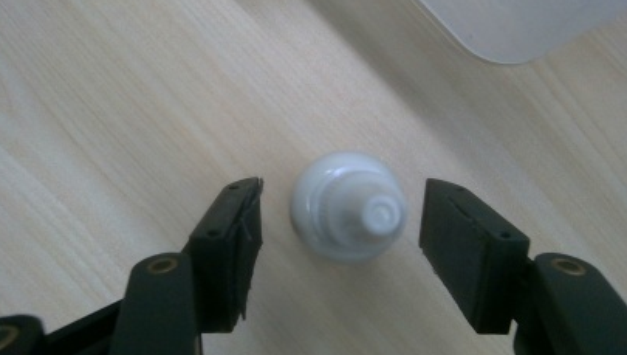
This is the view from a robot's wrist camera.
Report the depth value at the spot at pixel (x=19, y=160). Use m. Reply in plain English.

From where the picture was taken, the spot at pixel (x=19, y=160) is about 0.132 m away.

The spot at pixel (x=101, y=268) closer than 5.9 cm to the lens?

no

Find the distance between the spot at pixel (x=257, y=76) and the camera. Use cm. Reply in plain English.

The camera is separated from the spot at pixel (x=257, y=76) by 13.9 cm.

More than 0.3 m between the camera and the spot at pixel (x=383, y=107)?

no

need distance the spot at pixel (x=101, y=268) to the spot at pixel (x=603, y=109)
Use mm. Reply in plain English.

The distance separating the spot at pixel (x=101, y=268) and the spot at pixel (x=603, y=109) is roughly 222 mm.

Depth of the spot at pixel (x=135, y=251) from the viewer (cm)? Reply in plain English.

The camera sees the spot at pixel (x=135, y=251) at a depth of 13.4 cm.

